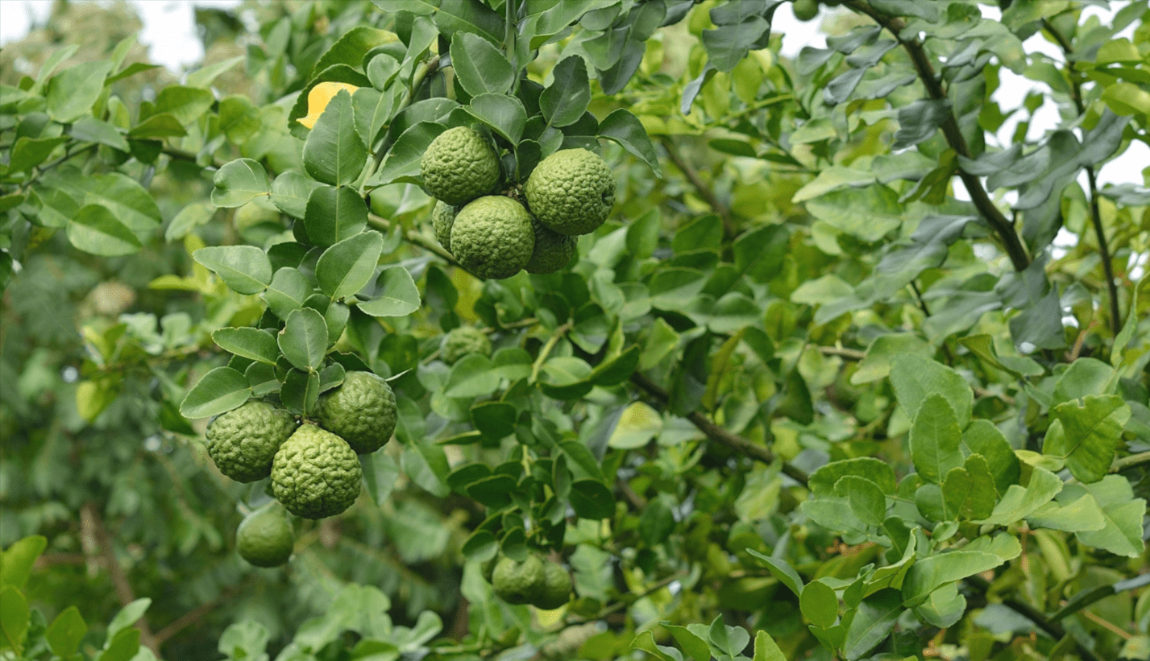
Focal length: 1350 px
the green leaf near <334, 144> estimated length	5.8 cm
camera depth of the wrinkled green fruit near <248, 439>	77.6 cm
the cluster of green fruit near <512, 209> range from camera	79.6 cm
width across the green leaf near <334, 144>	3.8 cm
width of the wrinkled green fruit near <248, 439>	5.1 cm
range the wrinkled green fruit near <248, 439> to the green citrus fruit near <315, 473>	5.0 cm
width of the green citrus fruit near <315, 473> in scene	5.2 cm
